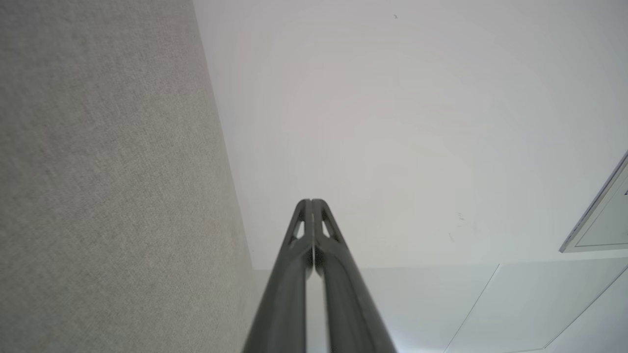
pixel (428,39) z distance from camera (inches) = 18.6
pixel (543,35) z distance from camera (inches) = 18.0
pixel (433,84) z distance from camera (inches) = 20.2
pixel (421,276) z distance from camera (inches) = 34.3
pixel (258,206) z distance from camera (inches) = 27.7
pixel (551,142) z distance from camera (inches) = 22.1
